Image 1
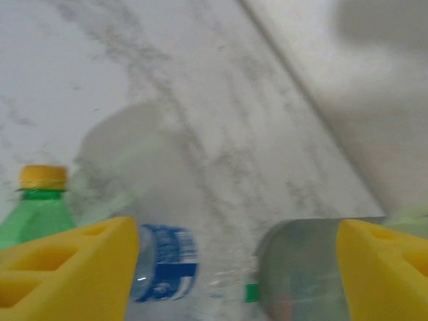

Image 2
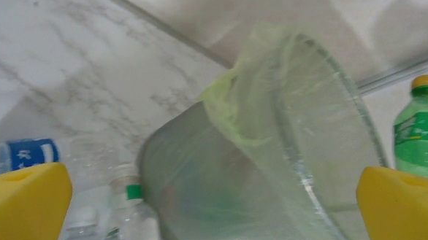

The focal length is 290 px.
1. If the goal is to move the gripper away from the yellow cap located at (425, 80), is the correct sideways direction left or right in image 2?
left
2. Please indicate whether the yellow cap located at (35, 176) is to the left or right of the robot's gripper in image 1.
left
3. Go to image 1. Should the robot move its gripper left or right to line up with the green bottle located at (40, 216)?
left
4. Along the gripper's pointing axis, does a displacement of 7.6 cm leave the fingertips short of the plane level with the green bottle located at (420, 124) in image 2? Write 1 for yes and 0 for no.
1
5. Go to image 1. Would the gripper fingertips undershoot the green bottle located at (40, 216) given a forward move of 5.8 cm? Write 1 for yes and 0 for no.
1
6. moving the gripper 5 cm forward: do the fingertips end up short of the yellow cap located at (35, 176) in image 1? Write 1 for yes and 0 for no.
1
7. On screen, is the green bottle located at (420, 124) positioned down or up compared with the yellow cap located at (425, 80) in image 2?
down
